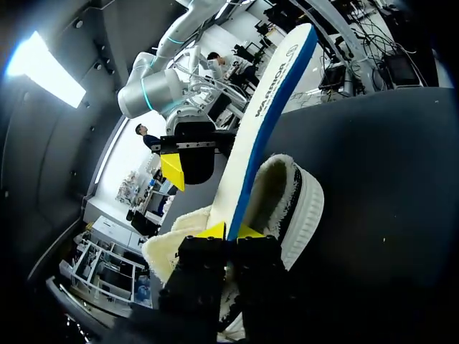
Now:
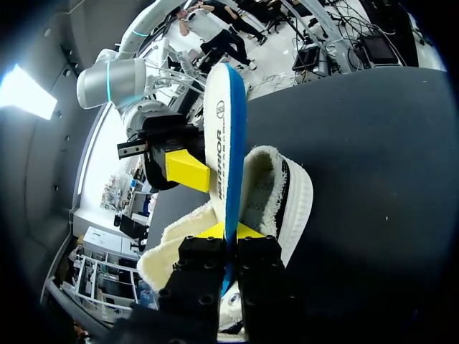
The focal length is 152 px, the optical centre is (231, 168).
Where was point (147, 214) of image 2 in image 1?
[161, 214]
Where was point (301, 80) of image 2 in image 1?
[327, 99]
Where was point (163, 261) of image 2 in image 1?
[168, 248]
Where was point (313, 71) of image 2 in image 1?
[338, 91]
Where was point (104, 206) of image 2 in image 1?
[119, 199]
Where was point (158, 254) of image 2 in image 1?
[165, 240]
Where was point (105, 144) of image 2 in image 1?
[130, 140]
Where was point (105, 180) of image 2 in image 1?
[124, 175]
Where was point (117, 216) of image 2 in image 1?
[130, 211]
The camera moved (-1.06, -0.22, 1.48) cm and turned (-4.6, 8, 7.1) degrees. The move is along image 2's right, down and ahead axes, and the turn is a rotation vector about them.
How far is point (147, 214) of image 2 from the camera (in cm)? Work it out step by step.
Match in image 1: (161, 214)
Lens distortion: too large to triangulate
Depth by eye ≈ 338.9 cm
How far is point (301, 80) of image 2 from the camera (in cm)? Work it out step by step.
Match in image 1: (327, 99)
Lens distortion: too large to triangulate
Depth by eye ≈ 80.6 cm
